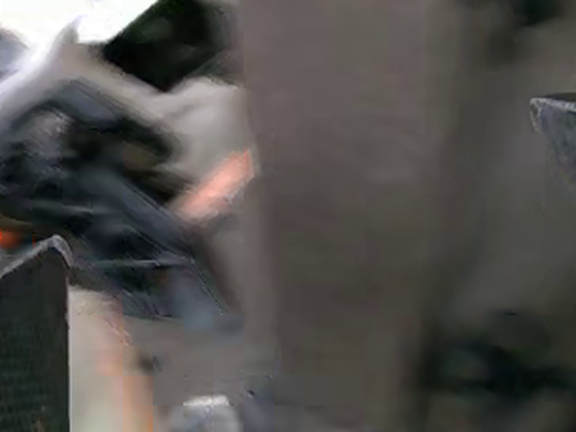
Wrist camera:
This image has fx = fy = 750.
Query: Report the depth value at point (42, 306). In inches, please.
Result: approx. 3.8 in
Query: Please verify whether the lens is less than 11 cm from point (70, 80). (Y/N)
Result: N
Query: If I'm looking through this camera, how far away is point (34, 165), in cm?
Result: approx. 24.4 cm
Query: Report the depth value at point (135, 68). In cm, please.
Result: approx. 26.2 cm
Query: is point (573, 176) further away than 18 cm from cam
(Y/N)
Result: N
